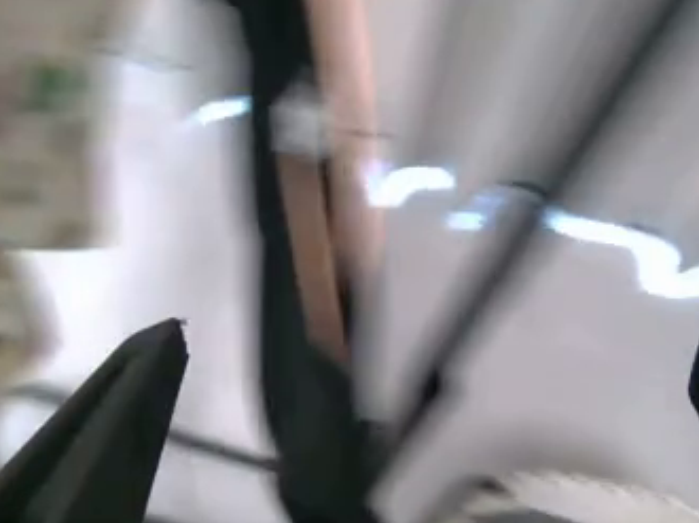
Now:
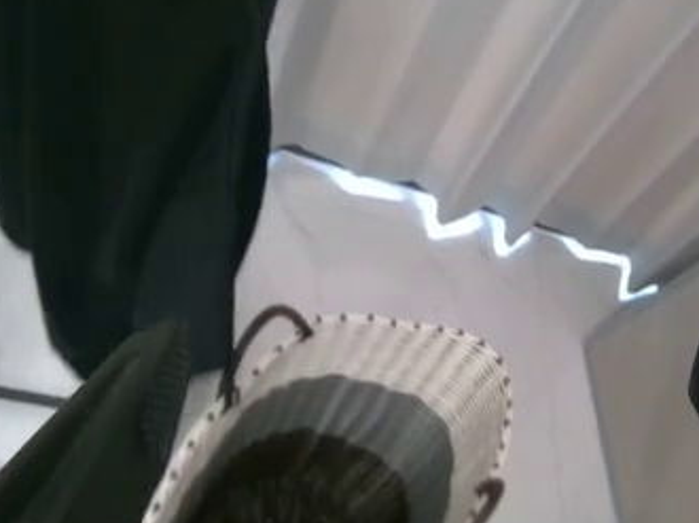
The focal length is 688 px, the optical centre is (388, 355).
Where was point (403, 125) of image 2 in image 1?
[641, 171]
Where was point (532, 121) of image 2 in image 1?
out of view
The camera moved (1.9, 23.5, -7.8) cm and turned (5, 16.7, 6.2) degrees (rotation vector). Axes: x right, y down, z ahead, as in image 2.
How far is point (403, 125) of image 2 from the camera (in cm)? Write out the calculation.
In image 1: (641, 171)
Lens distortion: small
Without the rotation = (641, 171) rotated by (-5, -16.7, -6.2) degrees = (411, 229)
Shift in y = 229 - 125 = 104 px
Pixels from centre = 229 - 355 = -126 px
Depth = (focal length * move down - pixels from centre * move ahead) / shift = (688 * 23.5 - (-126) * (-7.8)) / 104 = (16168 - 982.8) / 104 = 15185.2 / 104 = 146.0 cm
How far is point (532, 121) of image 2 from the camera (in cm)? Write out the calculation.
In image 1: out of view, so can't triangulate
Estimated depth ≈ 137.1 cm
